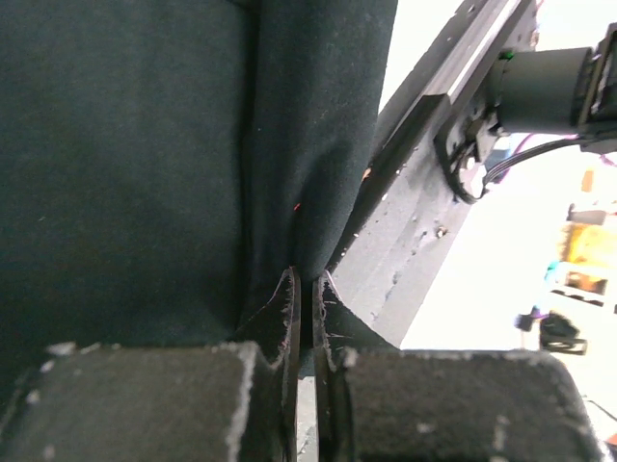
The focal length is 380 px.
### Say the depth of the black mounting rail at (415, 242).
26.9 centimeters

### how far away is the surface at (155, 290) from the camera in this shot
12.8 centimeters

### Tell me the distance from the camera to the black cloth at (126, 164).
11.2 centimeters

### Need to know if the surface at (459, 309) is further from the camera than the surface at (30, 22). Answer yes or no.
yes

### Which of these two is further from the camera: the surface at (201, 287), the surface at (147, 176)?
the surface at (201, 287)

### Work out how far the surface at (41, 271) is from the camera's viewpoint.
10.1 centimeters

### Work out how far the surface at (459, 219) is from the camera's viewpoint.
31.6 centimeters

